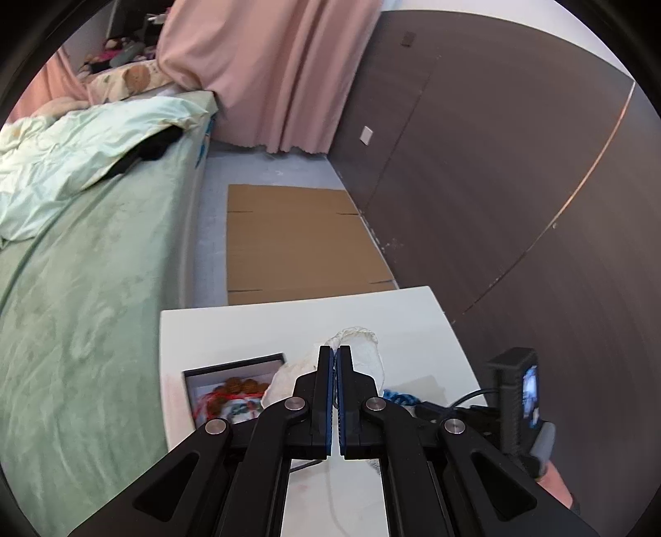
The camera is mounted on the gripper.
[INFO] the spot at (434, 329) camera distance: 15.2 inches
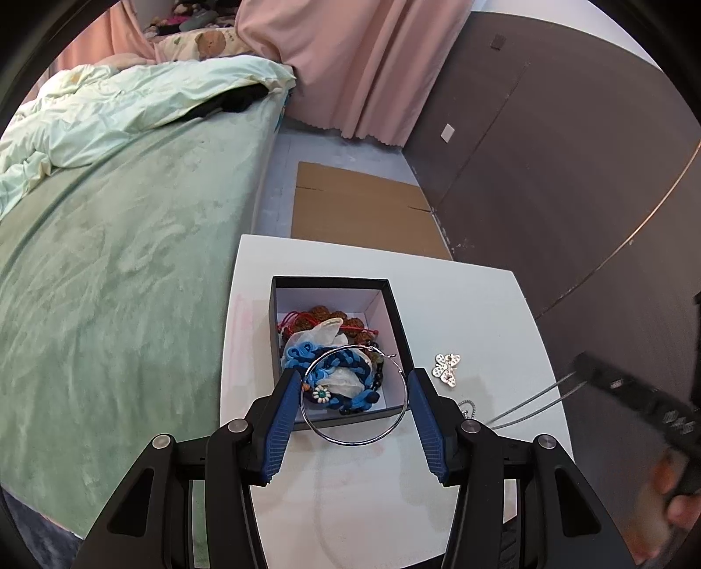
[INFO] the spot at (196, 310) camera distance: 9.1 inches
